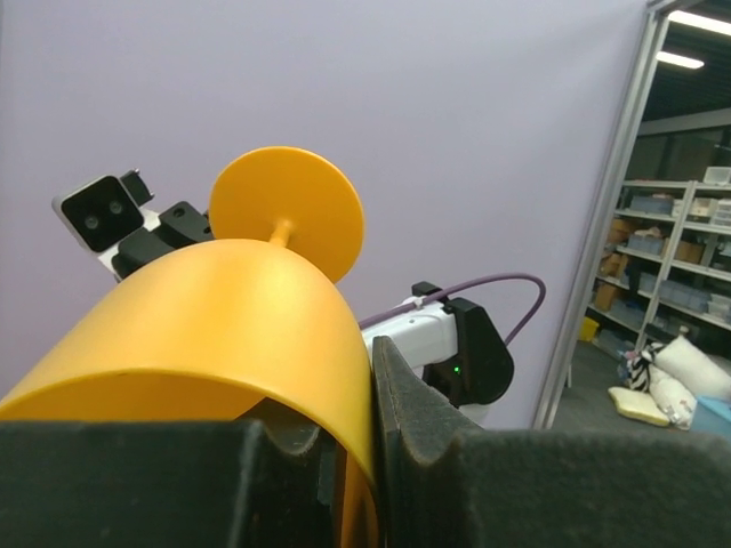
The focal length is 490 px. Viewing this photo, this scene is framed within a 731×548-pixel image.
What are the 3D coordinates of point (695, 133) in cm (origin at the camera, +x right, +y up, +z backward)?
(312.8, 133.9, -467.4)

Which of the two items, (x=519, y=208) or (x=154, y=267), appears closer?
(x=154, y=267)

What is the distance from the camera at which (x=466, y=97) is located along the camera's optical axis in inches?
31.56

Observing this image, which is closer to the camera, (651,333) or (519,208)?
(519,208)

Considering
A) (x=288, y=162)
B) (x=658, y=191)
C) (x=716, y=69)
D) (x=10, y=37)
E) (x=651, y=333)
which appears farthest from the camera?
(x=658, y=191)

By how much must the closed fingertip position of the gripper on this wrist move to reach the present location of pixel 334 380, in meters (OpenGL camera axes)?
(-0.004, 0.000, 0.058)

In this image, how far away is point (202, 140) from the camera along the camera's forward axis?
0.79 meters

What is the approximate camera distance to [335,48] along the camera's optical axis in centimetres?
77.1

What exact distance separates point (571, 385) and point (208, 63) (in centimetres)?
404.9

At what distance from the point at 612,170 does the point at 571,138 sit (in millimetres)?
88

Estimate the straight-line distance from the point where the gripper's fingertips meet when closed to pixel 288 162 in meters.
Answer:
0.10

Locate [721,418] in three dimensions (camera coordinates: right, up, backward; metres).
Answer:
(2.426, -0.987, -3.336)

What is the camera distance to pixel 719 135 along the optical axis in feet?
14.52

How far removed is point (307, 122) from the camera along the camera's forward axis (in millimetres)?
794

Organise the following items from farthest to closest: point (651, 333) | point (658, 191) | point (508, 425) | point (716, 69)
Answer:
point (658, 191)
point (651, 333)
point (716, 69)
point (508, 425)

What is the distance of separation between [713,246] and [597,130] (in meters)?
4.23

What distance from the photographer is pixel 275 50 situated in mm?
766

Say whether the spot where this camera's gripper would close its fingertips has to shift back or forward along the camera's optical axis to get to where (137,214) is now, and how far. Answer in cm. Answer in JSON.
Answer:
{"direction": "forward", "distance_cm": 18.8}

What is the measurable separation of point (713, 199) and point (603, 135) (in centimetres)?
431.6

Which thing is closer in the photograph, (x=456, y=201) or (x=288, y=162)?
(x=288, y=162)

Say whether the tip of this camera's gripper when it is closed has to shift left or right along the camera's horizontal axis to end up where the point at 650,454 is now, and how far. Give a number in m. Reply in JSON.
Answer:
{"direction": "right", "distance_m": 0.021}

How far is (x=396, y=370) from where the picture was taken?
107 millimetres

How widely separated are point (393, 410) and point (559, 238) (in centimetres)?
85.3

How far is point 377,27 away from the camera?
0.77 meters

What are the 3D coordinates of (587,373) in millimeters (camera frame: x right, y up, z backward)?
(1984, -895, -4397)

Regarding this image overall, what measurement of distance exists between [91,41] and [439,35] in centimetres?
53.5

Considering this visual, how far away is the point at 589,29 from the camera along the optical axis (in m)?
0.79
